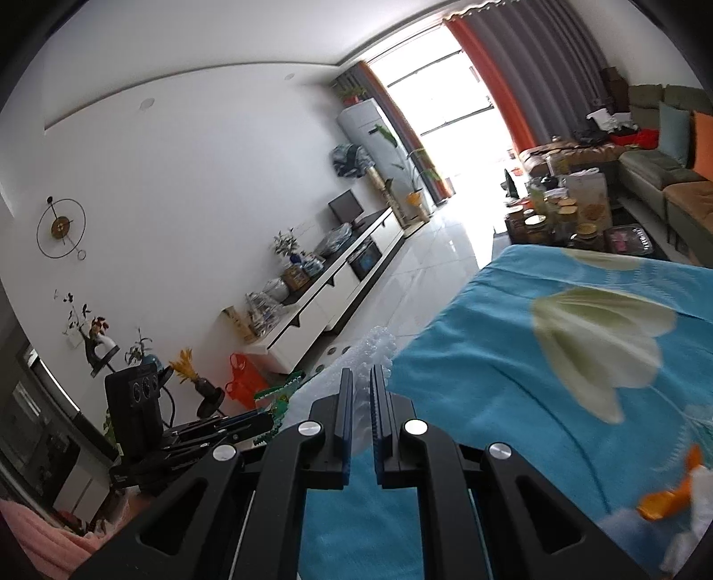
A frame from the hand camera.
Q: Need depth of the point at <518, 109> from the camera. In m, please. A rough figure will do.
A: 2.09 metres
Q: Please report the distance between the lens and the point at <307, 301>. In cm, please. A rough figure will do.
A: 183 centimetres
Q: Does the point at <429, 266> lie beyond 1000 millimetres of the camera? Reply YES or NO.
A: YES
